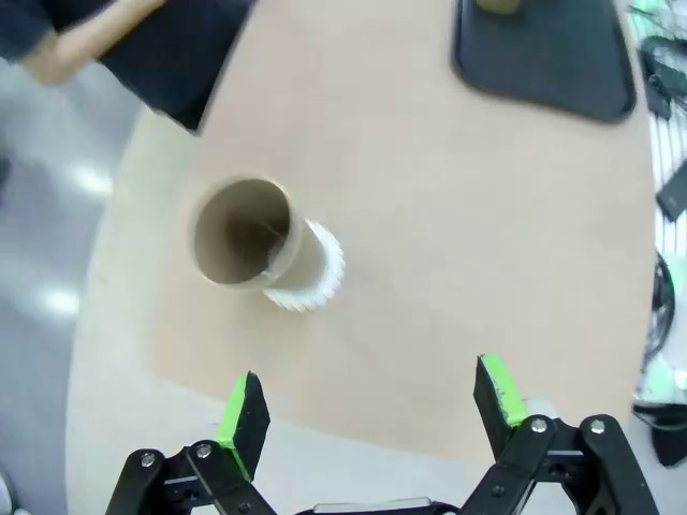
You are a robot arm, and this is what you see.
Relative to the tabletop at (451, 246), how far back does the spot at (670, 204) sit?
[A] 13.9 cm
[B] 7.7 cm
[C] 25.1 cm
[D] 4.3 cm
[B] 7.7 cm
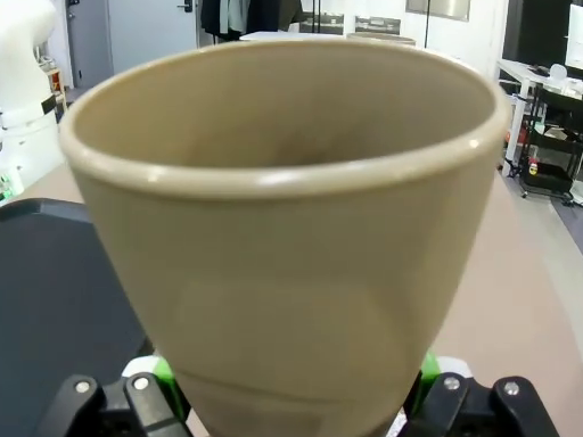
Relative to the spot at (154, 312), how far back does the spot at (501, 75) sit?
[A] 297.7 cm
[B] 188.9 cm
[A] 297.7 cm
